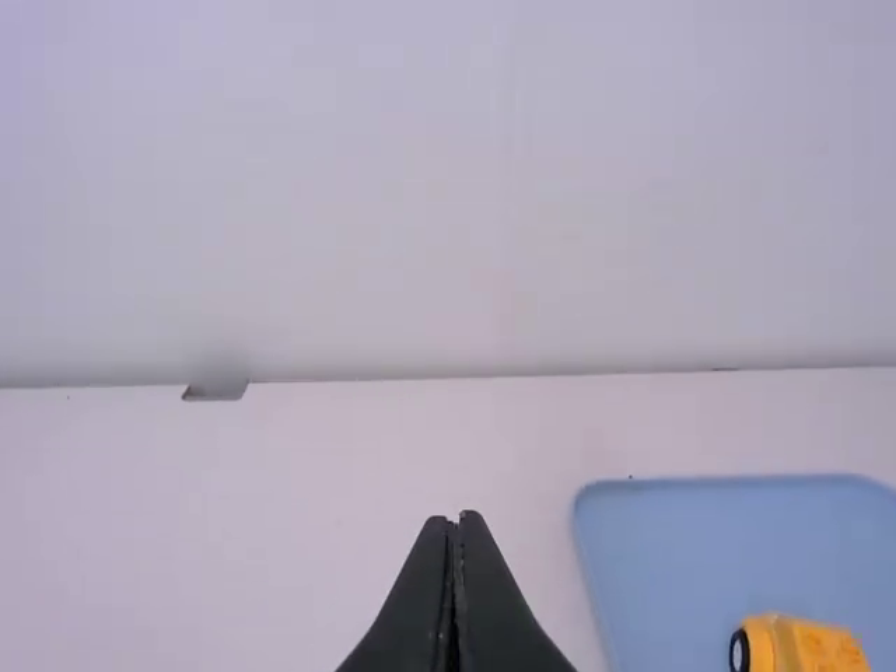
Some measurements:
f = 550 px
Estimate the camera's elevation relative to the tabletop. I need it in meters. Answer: It's 0.341 metres up.
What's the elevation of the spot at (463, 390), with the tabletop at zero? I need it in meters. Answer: Its height is 0.000 metres.
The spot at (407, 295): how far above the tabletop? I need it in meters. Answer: It's 0.092 metres up.
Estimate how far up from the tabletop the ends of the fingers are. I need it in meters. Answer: The tips are 0.263 metres up.
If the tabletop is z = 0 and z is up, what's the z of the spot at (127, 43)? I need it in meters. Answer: Its height is 0.332 metres.
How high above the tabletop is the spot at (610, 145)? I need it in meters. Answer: Its height is 0.243 metres.
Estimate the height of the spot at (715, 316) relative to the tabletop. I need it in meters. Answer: Its height is 0.062 metres.
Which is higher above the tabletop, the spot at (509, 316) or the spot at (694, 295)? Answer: It's the spot at (694, 295).
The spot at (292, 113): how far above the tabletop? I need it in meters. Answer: It's 0.274 metres up.
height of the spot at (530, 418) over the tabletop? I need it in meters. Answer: Its height is 0.000 metres.
